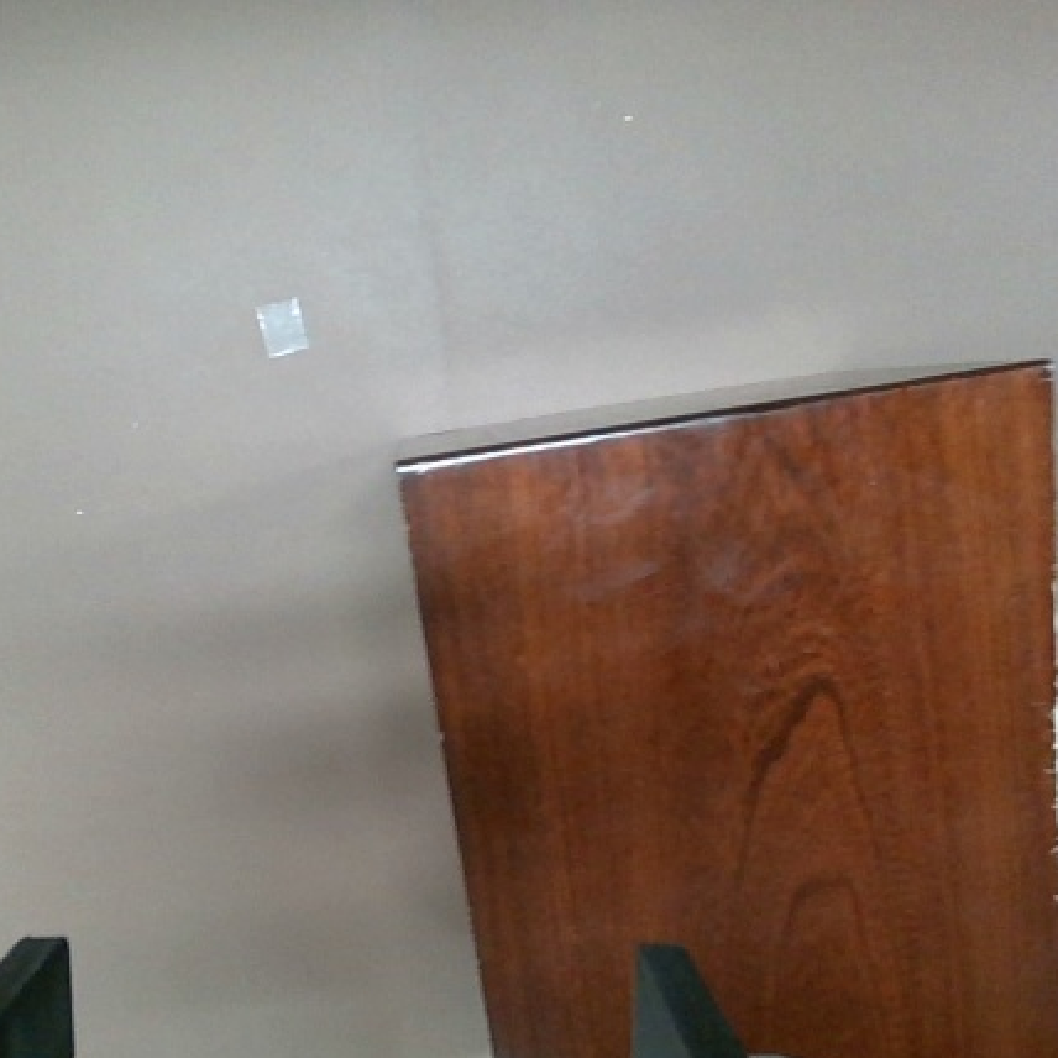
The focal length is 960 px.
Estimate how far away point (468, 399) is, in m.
0.567
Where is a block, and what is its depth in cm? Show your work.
Pixel: (740, 641)
Edges: (455, 818), (1054, 728)
Size in pixels = √((1054 - 455)² + (818 - 728)²) = 606 px
Actual size ≈ 25.2 cm
Depth = focal length · actual size / size in pixels = 960 · 25.2 / 606 = 39.9 cm
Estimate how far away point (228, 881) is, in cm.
62.6
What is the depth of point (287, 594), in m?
0.589
